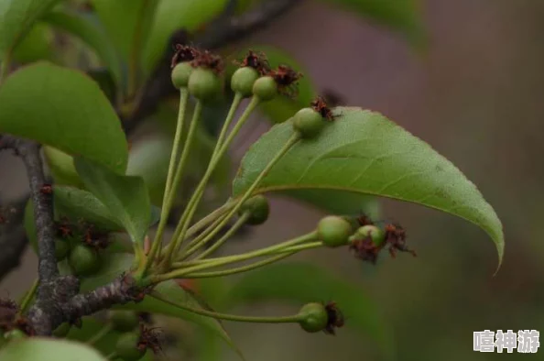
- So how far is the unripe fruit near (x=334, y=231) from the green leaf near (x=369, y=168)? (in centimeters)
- 2.1 centimeters
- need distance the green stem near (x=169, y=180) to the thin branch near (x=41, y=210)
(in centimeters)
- 3.2 centimeters
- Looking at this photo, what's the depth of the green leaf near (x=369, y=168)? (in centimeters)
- 28.5 centimeters
